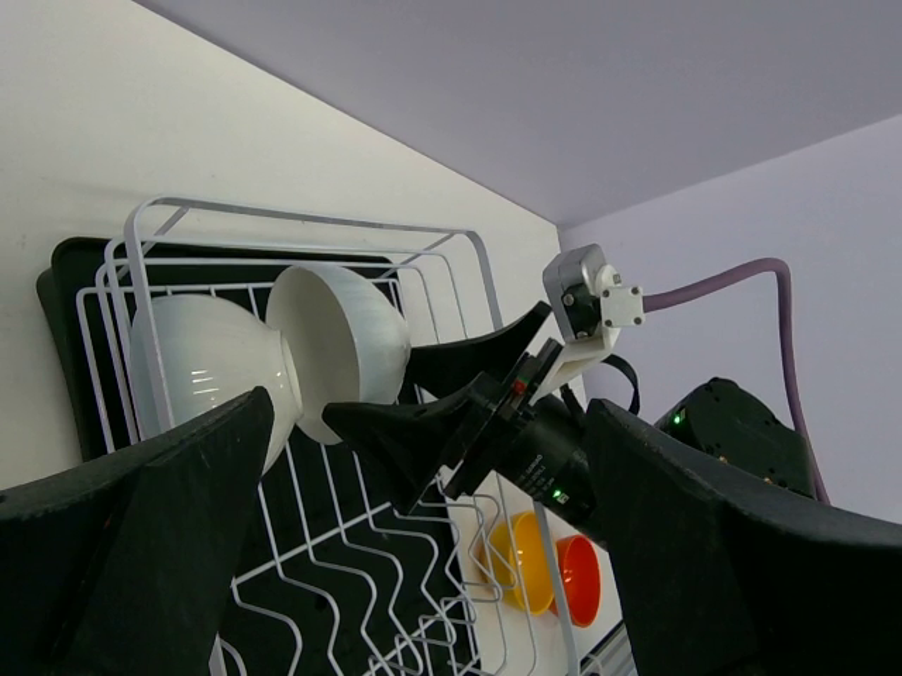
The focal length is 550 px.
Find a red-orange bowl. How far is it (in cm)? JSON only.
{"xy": [578, 559], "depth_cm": 75.0}
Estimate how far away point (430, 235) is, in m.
0.691
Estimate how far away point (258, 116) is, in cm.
50.6
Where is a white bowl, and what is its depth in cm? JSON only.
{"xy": [343, 330], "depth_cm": 32.5}
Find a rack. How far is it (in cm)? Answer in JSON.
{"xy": [468, 633], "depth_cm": 51.4}
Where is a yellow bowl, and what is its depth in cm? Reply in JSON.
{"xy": [527, 538], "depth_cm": 66.7}
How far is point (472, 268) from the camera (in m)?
0.756
